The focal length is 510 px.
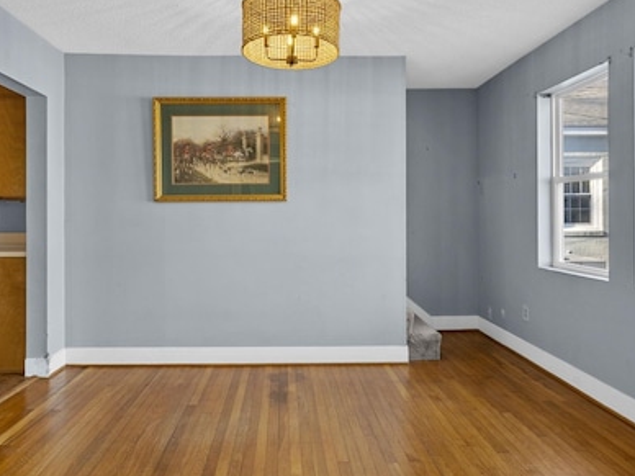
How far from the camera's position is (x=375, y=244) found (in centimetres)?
435

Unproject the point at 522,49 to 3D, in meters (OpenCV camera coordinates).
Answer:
(1.70, -1.58, 4.30)

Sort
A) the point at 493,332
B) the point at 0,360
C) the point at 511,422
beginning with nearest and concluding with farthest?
the point at 511,422 < the point at 0,360 < the point at 493,332

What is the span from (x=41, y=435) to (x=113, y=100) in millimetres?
2592

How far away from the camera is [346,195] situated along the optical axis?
170 inches

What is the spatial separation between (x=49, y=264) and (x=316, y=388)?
7.40 feet

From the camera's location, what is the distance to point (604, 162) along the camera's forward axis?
12.1 feet

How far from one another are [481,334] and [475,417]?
2340 mm

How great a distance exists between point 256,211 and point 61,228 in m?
1.61

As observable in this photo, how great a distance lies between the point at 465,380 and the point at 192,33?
327 cm

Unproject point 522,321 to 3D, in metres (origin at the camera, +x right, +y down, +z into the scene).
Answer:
(1.77, 0.71, 4.66)

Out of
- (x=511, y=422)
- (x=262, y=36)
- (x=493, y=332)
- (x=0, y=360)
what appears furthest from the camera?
(x=493, y=332)

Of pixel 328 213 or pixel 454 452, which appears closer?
pixel 454 452

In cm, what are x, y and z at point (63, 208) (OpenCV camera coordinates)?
(-212, -25, 413)

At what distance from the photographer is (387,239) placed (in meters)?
4.36

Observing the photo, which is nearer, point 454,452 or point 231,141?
point 454,452

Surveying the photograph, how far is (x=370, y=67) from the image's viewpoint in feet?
14.0

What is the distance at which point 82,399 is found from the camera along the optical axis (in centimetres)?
344

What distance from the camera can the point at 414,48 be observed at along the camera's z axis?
4121 millimetres

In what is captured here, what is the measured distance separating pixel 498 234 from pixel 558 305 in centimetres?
124

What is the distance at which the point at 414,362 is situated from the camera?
175 inches

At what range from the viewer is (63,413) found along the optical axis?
10.5 ft

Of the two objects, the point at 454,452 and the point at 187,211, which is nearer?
the point at 454,452
